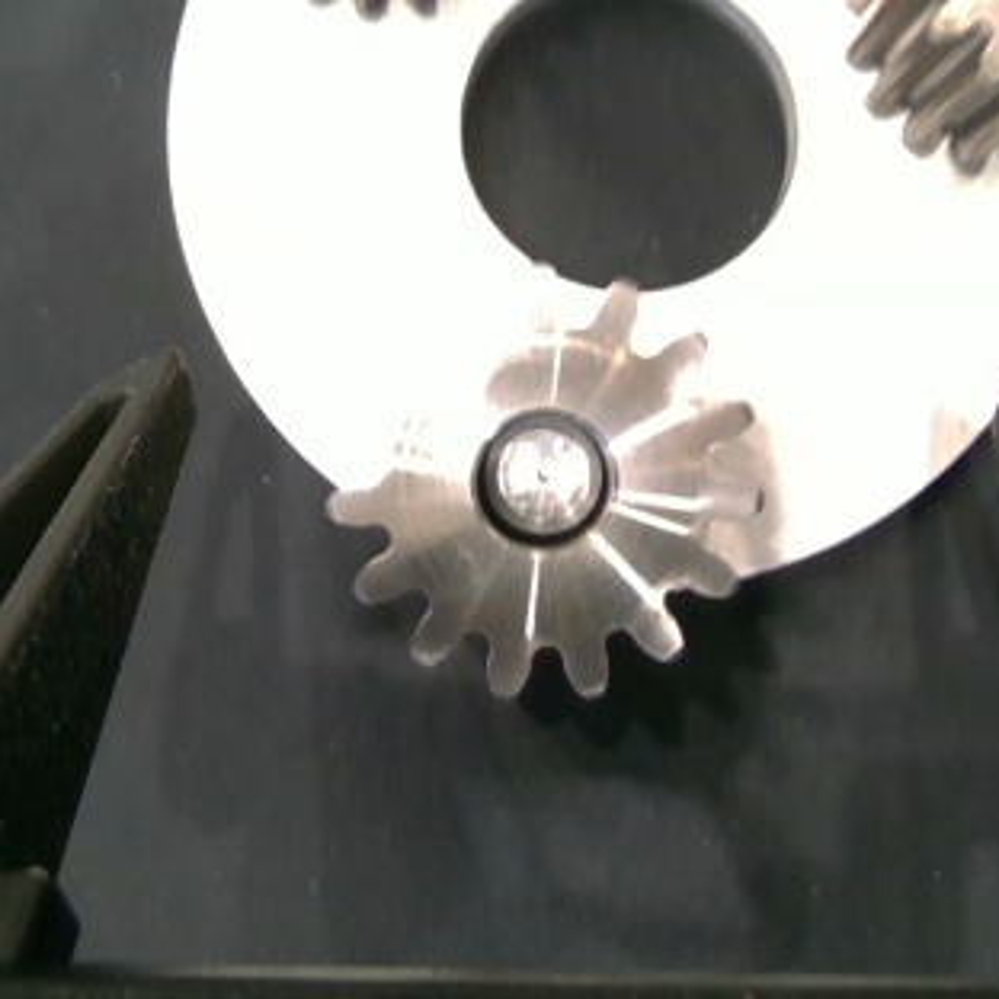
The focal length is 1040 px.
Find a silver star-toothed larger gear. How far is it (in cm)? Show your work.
Location: (561, 501)
Endpoints: (414, 647), (705, 401)
Size in pixels = sqrt((705 - 414)^2 + (647 - 401)^2) = 381 px
True size: about 4.4 cm
Distance from the camera = focal length * true size / size in pixels = 1040 * 4.4 / 381 = 12.0 cm
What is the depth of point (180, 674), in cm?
16.0
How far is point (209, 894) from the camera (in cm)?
15.8
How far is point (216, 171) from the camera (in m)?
0.16
